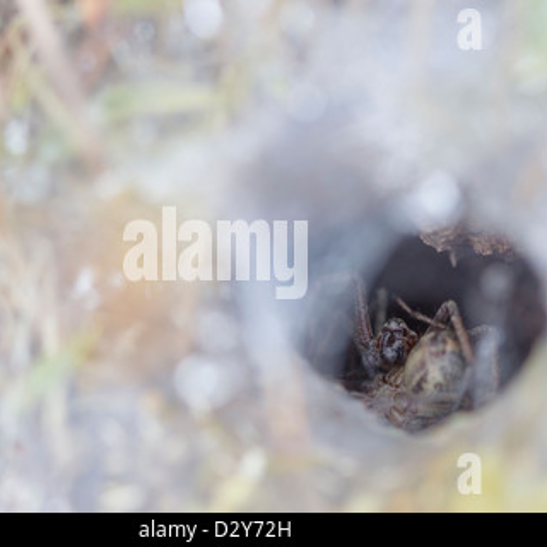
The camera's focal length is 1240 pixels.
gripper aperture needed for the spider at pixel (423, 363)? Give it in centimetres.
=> About 1.3 centimetres, judging by the image.
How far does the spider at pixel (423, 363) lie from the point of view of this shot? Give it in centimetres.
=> The depth is 11.0 centimetres.
